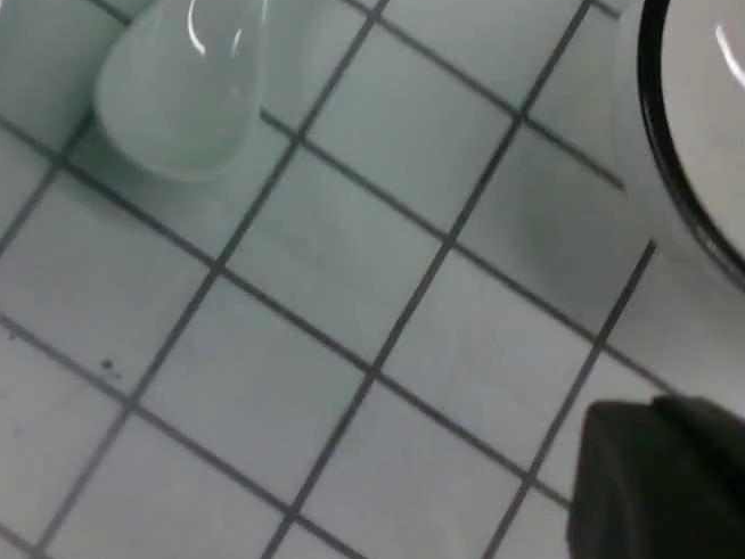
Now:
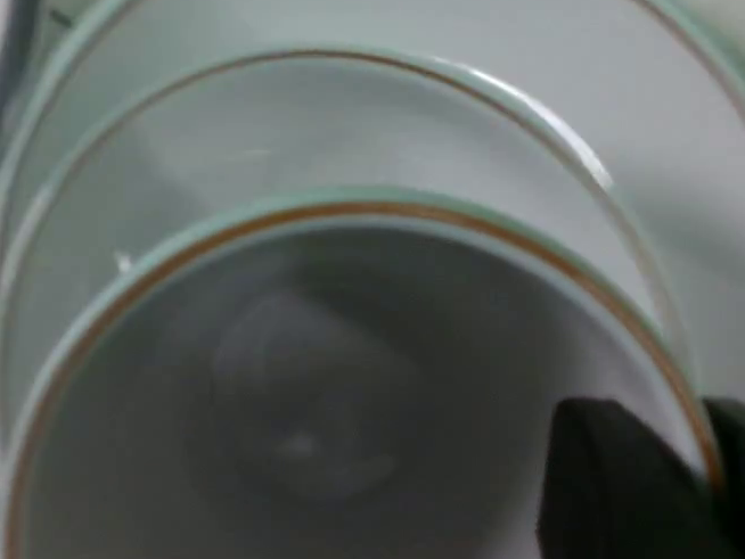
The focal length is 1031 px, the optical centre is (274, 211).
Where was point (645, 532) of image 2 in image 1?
on the gripper
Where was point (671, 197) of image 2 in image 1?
out of view
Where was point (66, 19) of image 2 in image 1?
out of view
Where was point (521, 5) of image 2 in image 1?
out of view
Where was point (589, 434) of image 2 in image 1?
on the gripper
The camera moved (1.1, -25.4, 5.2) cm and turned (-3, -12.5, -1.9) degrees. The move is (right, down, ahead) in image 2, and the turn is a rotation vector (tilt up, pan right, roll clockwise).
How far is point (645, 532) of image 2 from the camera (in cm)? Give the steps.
In image 1: it moves with the camera, so can't triangulate
Estimated depth ≈ 8.6 cm
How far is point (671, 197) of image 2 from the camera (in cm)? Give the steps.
In image 1: out of view, so can't triangulate
Estimated depth ≈ 22.5 cm
